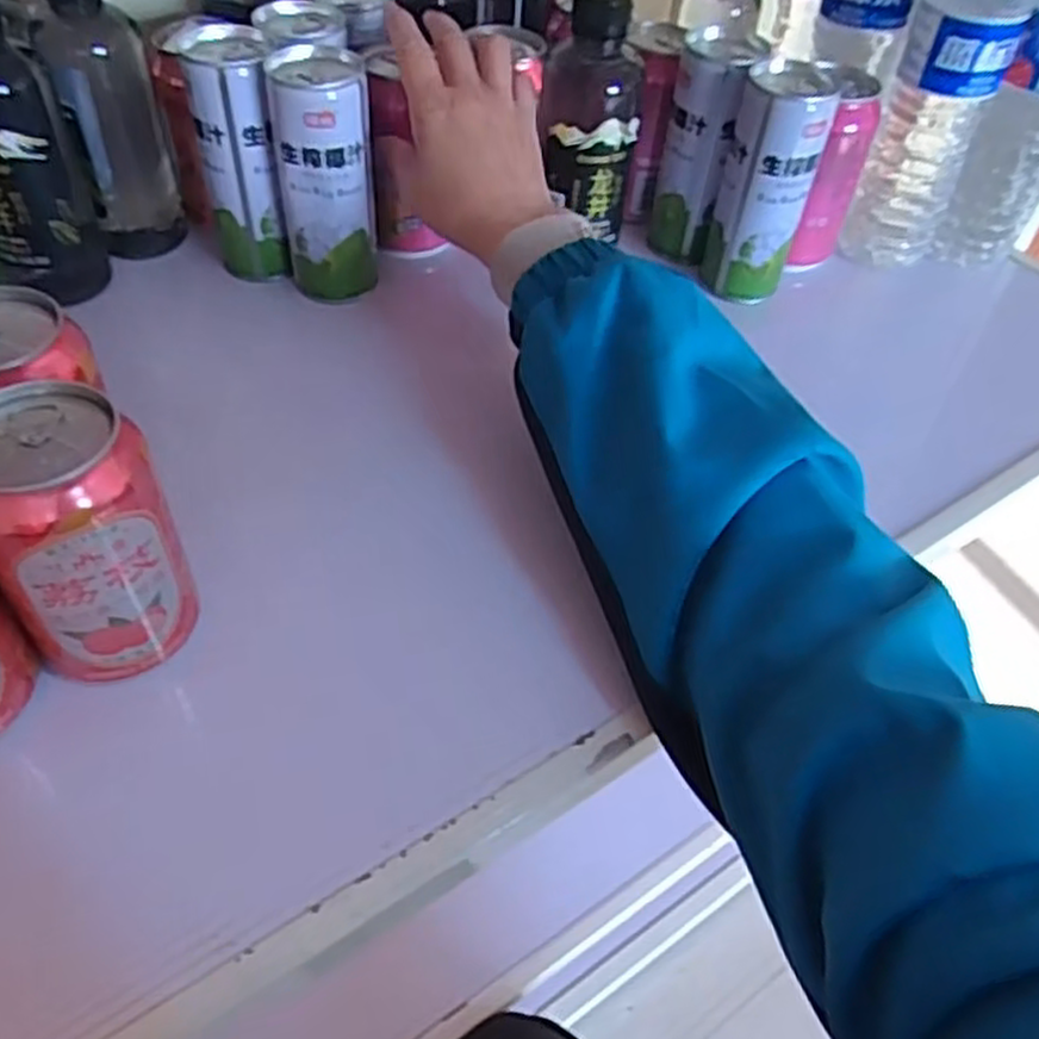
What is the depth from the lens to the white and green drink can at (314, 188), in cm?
50.0
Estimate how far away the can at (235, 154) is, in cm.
51.1
